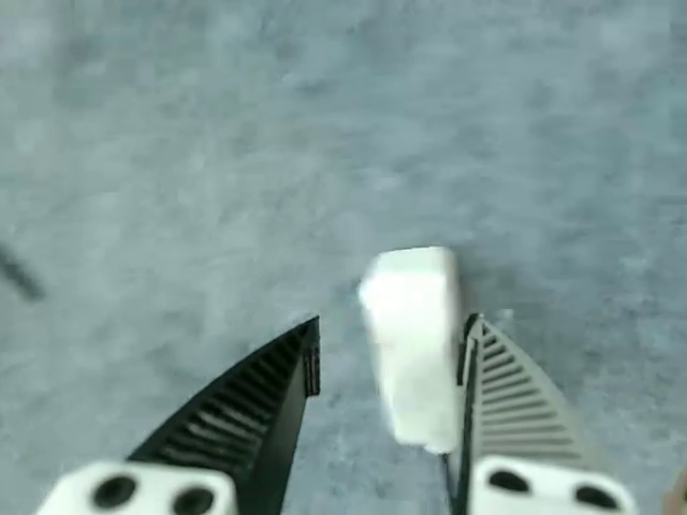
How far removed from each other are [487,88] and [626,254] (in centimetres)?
5.6

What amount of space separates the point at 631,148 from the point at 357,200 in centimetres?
7.0

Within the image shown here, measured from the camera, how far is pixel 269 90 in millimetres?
137

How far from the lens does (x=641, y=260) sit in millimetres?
126

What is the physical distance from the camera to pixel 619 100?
117 millimetres

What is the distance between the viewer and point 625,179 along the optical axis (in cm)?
12.2

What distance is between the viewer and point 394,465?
0.531 ft

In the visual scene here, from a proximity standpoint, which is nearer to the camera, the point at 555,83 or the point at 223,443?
the point at 223,443

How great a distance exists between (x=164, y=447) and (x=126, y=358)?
0.107 metres

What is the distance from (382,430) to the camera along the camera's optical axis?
159 mm

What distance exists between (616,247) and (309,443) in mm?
114

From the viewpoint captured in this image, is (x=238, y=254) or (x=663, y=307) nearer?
(x=663, y=307)

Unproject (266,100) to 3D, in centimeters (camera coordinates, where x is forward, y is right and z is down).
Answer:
(13.8, -2.2, -4.5)

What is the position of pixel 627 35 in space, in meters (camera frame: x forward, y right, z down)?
(0.113, 0.066, -0.052)

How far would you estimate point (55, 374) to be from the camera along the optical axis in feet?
0.622

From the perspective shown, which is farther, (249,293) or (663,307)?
(249,293)

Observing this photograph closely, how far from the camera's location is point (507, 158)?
0.417 feet
